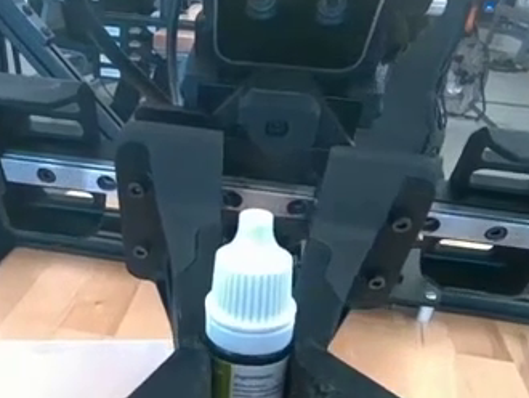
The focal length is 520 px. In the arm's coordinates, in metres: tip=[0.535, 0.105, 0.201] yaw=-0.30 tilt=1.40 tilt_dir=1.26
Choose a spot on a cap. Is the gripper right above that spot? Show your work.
Cap: pixel (252, 297)
Spot straight below the gripper: (253, 366)
Offset right in the picture: about -0.003 m
Offset up in the picture: about -0.006 m, ignoring height (the point only appears above the landing spot because of the viewpoint)
Picture right, in the arm's axes = (cos(yaw), sin(yaw)) = (cos(-0.30), sin(-0.30)) = (0.955, -0.296)
Picture up, in the arm's axes = (-sin(yaw), cos(yaw)) = (0.296, 0.955)
Move = offset right * picture right + offset up * picture up = -0.003 * (0.955, -0.296) + (-0.006) * (0.296, 0.955) = (-0.005, -0.005) m
New position = tip + move = (0.535, 0.105) + (-0.005, -0.005) = (0.530, 0.100) m
Distance to move = sqrt((-0.005)^2 + (-0.005)^2) = 0.007 m
Lined up (within 0.02 m)? 0.007 < 0.02, so yes
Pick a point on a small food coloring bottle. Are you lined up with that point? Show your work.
Small food coloring bottle: pixel (252, 353)
Spot straight below the gripper: (253, 366)
Offset right in the picture: about -0.002 m
Offset up in the picture: about -0.008 m, ignoring height (the point only appears above the landing spot because of the viewpoint)
Picture right, in the arm's axes = (cos(yaw), sin(yaw)) = (cos(-0.30), sin(-0.30)) = (0.955, -0.296)
Picture up, in the arm's axes = (-sin(yaw), cos(yaw)) = (0.296, 0.955)
Move = offset right * picture right + offset up * picture up = -0.002 * (0.955, -0.296) + (-0.008) * (0.296, 0.955) = (-0.004, -0.007) m
New position = tip + move = (0.535, 0.105) + (-0.004, -0.007) = (0.531, 0.098) m
Distance to move = sqrt((-0.004)^2 + (-0.007)^2) = 0.008 m
Lined up (within 0.02 m)? 0.008 < 0.02, so yes
